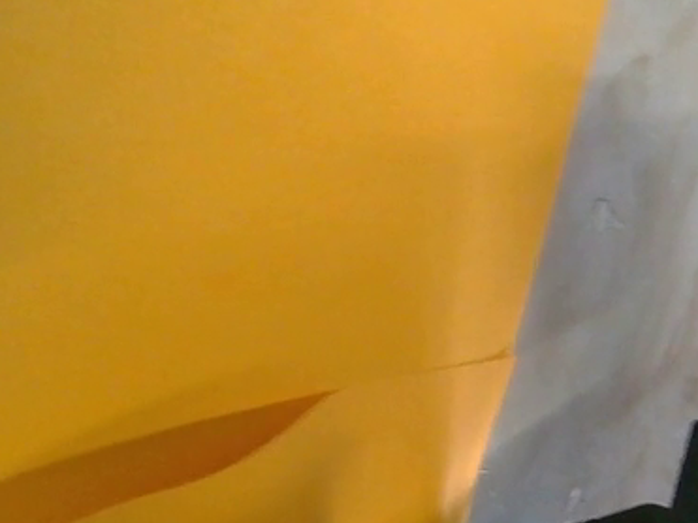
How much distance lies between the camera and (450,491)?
121mm

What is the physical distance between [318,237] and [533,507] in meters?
0.099

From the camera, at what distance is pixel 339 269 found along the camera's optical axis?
0.088 meters

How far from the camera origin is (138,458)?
0.070 meters

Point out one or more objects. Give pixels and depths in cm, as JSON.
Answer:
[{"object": "paper", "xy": [160, 179], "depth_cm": 6.8}]

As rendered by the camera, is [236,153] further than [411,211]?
No

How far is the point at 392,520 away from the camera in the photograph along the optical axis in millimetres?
109

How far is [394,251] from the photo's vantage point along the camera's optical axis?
0.315ft

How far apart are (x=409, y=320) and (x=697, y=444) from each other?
80 mm

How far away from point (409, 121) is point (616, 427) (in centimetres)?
12.4

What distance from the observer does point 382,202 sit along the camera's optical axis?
92 millimetres

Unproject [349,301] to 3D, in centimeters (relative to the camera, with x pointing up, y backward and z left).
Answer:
(-0.5, -9.1, 0.0)

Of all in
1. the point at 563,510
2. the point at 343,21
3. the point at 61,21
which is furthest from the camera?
the point at 563,510

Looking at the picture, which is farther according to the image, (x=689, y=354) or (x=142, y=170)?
(x=689, y=354)

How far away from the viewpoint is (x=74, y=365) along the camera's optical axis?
0.211ft

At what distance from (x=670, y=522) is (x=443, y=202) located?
7.2cm

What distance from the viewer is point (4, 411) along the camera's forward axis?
6.0 cm

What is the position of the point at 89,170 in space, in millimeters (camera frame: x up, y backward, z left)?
(7, -63, 21)
